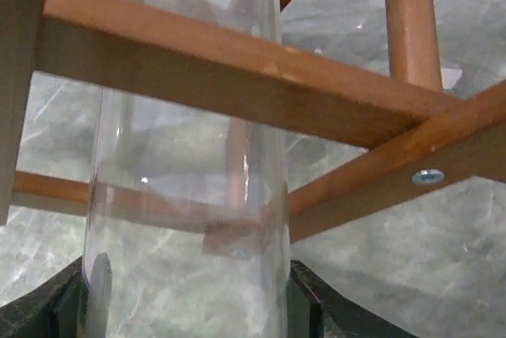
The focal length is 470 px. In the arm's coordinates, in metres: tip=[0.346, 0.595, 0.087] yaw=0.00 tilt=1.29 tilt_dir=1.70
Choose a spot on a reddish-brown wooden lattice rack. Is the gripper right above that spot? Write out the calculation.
Reddish-brown wooden lattice rack: at (19, 12)
Where the gripper would land: (195, 271)
Error right in the image ≈ 0.013 m, ignoring height (the point only appears left of the landing spot because of the viewpoint)
Error up in the image ≈ 0.020 m
Image right, in the arm's axes = (cos(yaw), sin(yaw)) = (cos(0.00), sin(0.00)) = (1.000, 0.000)
Image up, in the arm's axes = (-sin(yaw), cos(yaw)) = (0.000, 1.000)
Move = error right × image right + error up × image up = 0.013 × (1.000, 0.000) + 0.020 × (0.000, 1.000) = (0.013, 0.020) m
New position = tip + move = (0.346, 0.595) + (0.013, 0.020) = (0.359, 0.615) m
Distance to move = √(0.013² + 0.020²) = 0.024 m
Lined up (within 0.02 m)? 0.024 ≥ 0.02, so no
